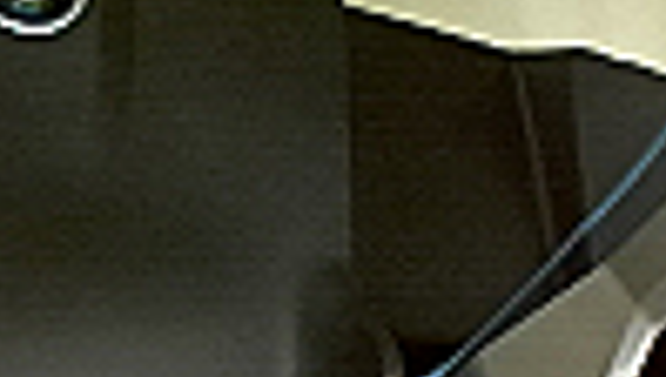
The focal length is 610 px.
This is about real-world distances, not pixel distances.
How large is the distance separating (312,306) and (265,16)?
0.540ft

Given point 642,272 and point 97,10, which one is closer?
point 642,272

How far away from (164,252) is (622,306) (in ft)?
0.673

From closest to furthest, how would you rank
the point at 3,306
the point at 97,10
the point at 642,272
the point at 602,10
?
1. the point at 642,272
2. the point at 3,306
3. the point at 97,10
4. the point at 602,10

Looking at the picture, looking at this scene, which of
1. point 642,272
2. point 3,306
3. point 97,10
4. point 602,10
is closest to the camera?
point 642,272

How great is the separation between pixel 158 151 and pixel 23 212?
0.067 metres

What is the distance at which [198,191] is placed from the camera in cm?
31.3

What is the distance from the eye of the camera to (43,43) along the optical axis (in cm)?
30.2

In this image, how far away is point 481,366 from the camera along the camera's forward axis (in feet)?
0.979

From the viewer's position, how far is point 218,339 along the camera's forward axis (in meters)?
0.295

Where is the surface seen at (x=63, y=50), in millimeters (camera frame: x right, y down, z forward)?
(-130, -66, 305)

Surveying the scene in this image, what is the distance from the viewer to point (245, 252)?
1.024 ft

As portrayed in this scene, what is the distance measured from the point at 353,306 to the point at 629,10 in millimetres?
835

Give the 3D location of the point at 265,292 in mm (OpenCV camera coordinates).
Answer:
(-34, 53, 309)

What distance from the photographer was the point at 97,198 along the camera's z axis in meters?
0.296

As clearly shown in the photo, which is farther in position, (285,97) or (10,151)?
(285,97)

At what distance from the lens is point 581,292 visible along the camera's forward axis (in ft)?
0.826

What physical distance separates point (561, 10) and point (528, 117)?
0.483 meters

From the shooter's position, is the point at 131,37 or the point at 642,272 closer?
the point at 642,272

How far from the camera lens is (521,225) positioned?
0.445 metres

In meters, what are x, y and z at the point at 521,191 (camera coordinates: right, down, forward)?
(0.141, 0.003, 0.456)

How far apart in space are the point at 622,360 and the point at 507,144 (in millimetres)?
279

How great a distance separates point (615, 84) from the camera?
1.581 feet
